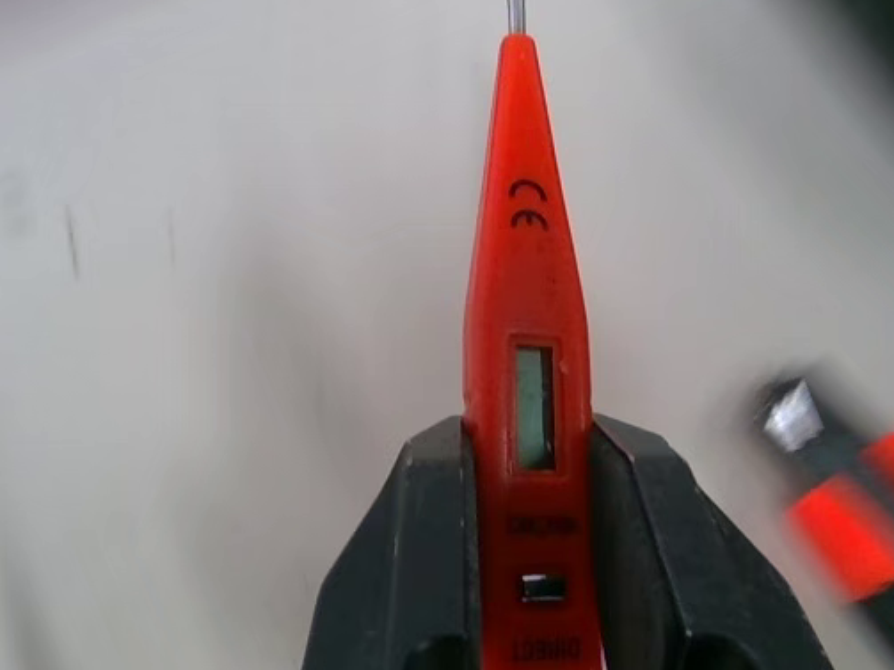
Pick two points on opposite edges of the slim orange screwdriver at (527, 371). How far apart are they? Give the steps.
True size ≈ 1.6 cm
Opposite edges: (464, 375), (588, 369)
Apparent size = √((588 − 464)² + (375 − 369)²) = 124 px
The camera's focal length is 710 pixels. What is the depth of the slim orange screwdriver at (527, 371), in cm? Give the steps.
Distance from the camera = focal length × true size / apparent size = 710 × 1.6 / 124 = 9.2 cm
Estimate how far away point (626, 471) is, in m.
0.077
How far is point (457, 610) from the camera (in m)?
0.061
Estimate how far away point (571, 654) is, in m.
0.083
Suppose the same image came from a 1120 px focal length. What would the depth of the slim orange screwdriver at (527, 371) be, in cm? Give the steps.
Distance from the camera = focal length × true size / apparent size = 1120 × 1.6 / 124 = 14.5 cm
